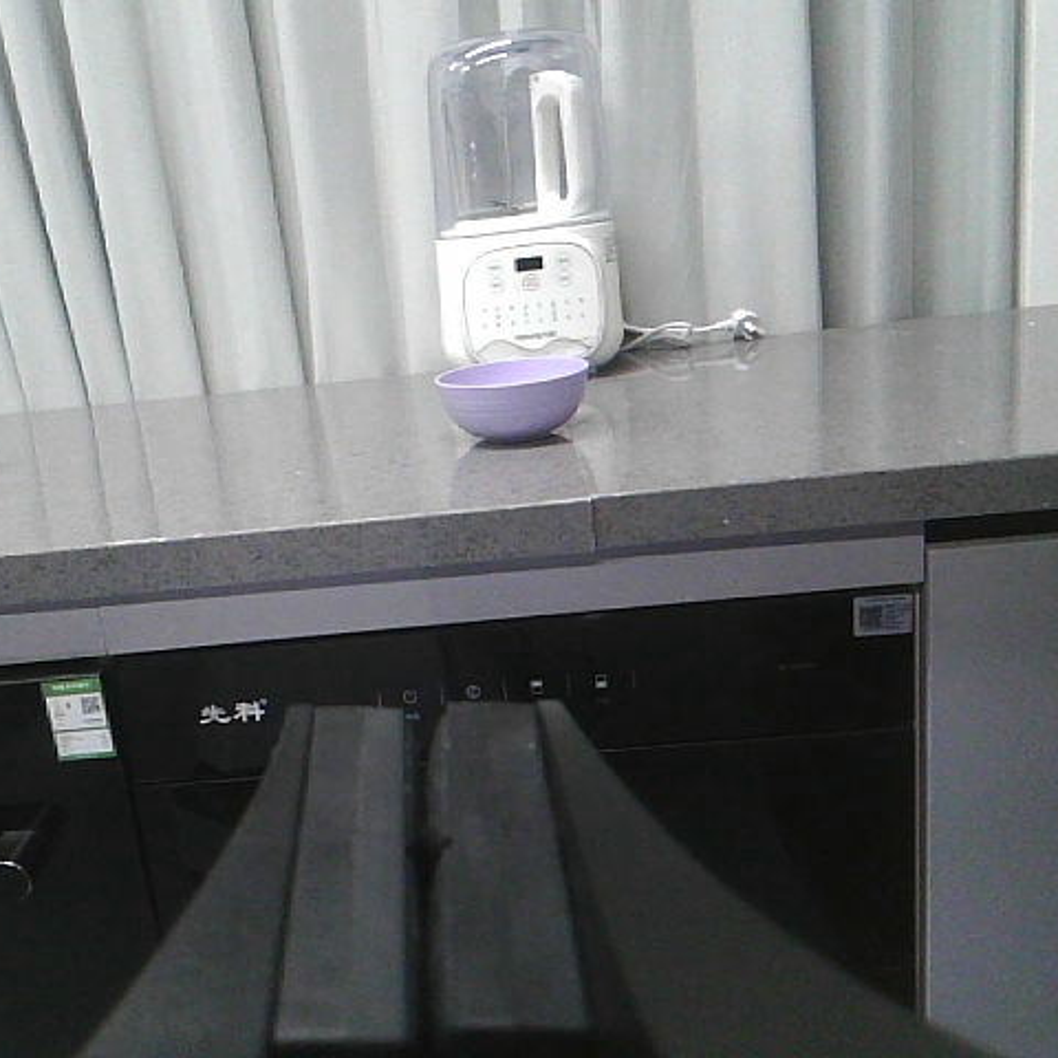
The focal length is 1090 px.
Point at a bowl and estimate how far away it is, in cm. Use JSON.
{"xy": [519, 397], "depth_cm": 89.2}
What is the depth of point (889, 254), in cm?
132.0
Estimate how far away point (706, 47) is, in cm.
128.6
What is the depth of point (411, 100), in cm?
129.2
